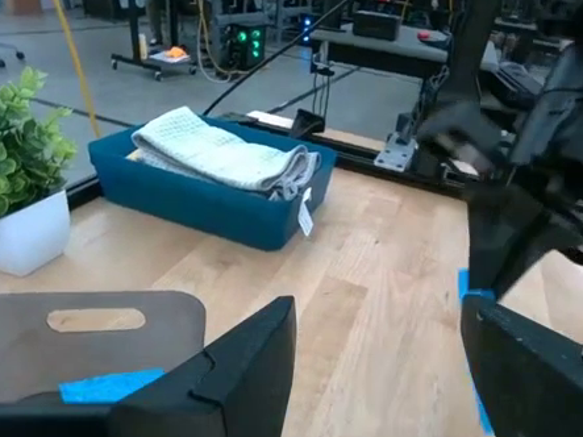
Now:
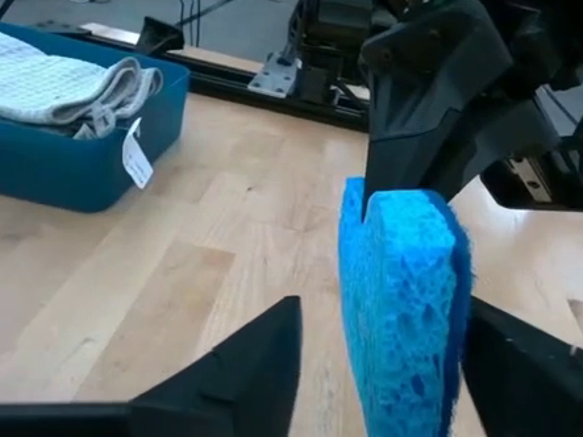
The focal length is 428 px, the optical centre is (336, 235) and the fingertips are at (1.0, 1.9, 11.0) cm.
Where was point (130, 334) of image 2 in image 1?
[302, 332]
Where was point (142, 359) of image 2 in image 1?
[311, 349]
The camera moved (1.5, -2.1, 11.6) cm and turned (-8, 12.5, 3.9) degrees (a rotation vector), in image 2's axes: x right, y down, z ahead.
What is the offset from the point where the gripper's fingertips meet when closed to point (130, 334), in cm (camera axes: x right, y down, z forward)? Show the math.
Same point in image 1: (302, 332)
Lens distortion: small
With the camera's turn undone = (302, 332) rotated by (8, -12.5, -3.9) degrees = (212, 278)
Shift in x = 212 - 130 = 82 px
Pixels from centre = 212 - 336 = -124 px
Depth = (focal length * move right - pixels from centre * move ahead) / shift = (428 * 1.5 - (-124) * 11.6) / 82 = (642 - (-1438.4)) / 82 = 2080.4 / 82 = 25.4 cm
Right of the camera = (x - centre x) * depth / focal length = (130 - 336) * 25.4 / 428 = -12.2 cm
Down from the camera = (y - centre y) * depth / focal length = (334 - 235) * 25.4 / 428 = 5.9 cm
From the fingertips = (right, down, depth) - fingertips = (-12.2, 5.9, 25.4) - (1.0, 1.9, 11.0) = (-13.2, 4.0, 14.4) cm
Between the fingers? no
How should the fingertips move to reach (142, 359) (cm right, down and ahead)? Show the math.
Same point in image 1: (311, 349)
Lens distortion: small
With the camera's turn undone = (311, 349) rotated by (8, -12.5, -3.9) degrees = (223, 294)
Shift in x = 223 - 142 = 81 px
Pixels from centre = 223 - 336 = -113 px
Depth = (focal length * move right - pixels from centre * move ahead) / shift = (428 * 1.5 - (-113) * 11.6) / 81 = (642 - (-1310.8)) / 81 = 1952.8 / 81 = 24.1 cm
Right of the camera = (x - centre x) * depth / focal length = (142 - 336) * 24.1 / 428 = -10.9 cm
Down from the camera = (y - centre y) * depth / focal length = (359 - 235) * 24.1 / 428 = 7.0 cm
From the fingertips = (right, down, depth) - fingertips = (-10.9, 7.0, 24.1) - (1.0, 1.9, 11.0) = (-11.9, 5.1, 13.1) cm
Between the fingers? no
